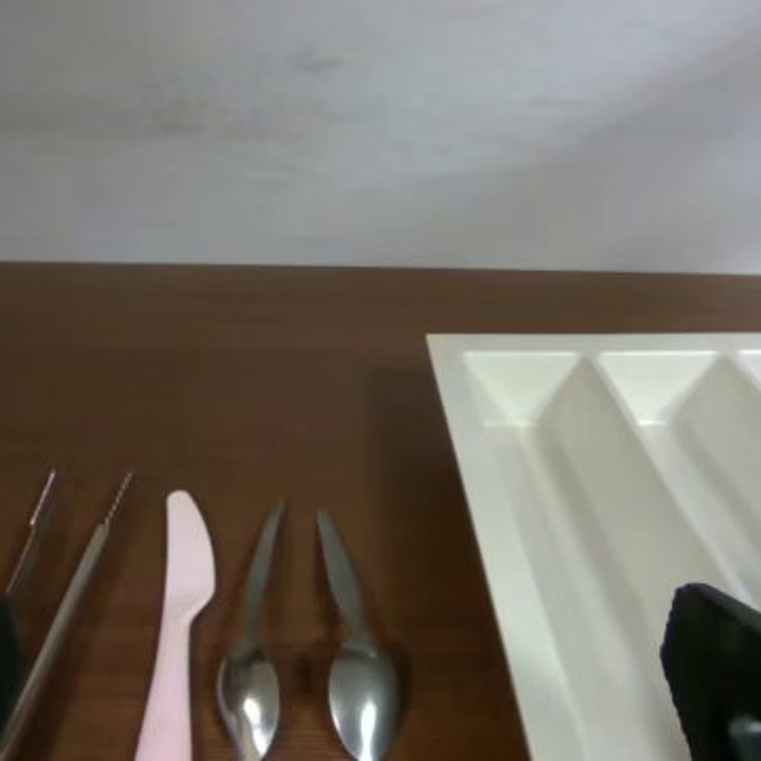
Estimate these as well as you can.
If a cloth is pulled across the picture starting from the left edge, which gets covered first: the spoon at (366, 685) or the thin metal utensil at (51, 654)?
the thin metal utensil
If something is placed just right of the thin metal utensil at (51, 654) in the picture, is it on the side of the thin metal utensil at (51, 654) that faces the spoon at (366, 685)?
yes
